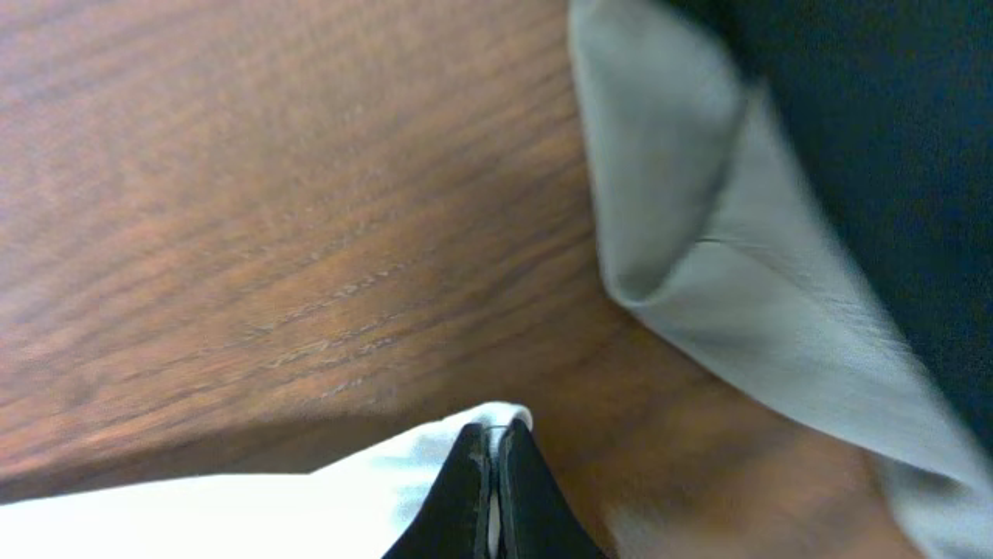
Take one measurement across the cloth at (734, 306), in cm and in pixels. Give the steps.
Real span ≈ 3.6 cm
Endpoints: (675, 342), (841, 243)
Span in pixels = sqrt((841 - 675)^2 + (342 - 243)^2) = 193 px
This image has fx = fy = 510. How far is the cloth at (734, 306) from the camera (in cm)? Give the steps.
Distance = focal length * real span / span in pixels = 510 * 3.6 / 193 = 9.5 cm
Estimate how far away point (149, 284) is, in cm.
13.5
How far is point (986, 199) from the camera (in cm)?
8.3
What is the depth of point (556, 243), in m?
0.117
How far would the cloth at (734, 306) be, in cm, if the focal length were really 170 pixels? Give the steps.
Distance = focal length * real span / span in pixels = 170 * 3.6 / 193 = 3.2 cm
